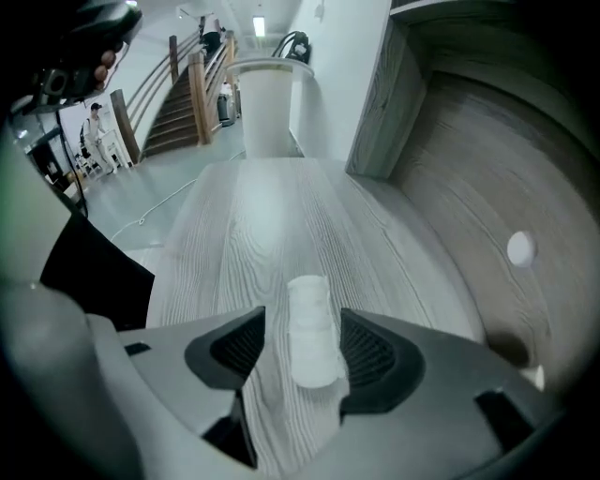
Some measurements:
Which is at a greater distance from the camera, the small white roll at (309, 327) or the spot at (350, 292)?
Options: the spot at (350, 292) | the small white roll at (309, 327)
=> the spot at (350, 292)
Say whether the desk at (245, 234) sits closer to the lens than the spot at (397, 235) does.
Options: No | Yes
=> Yes
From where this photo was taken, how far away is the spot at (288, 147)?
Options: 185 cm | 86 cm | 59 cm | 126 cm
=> 86 cm
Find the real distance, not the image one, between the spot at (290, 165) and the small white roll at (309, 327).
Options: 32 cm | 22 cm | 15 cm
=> 32 cm
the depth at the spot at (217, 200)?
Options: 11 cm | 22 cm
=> 22 cm
